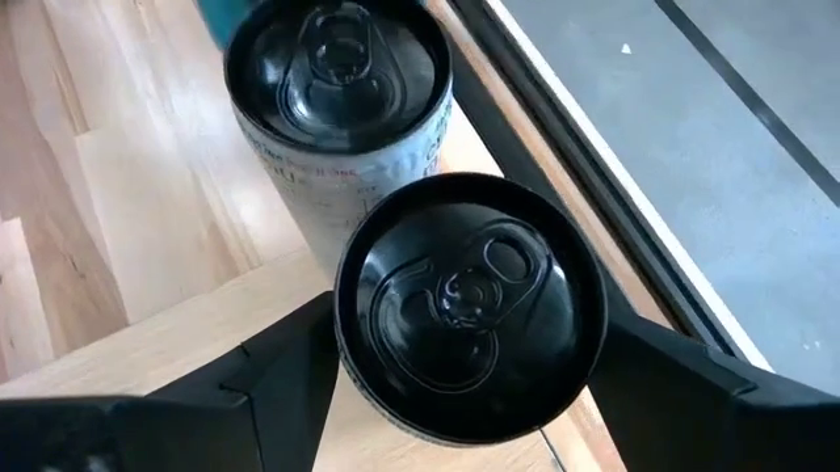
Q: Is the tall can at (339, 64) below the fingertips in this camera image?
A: no
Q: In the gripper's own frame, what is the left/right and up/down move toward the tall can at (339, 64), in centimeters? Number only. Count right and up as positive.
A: [-3.3, 5.9]
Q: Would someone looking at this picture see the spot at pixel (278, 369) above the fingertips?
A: no
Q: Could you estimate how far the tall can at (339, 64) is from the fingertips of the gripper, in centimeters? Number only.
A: 6.9
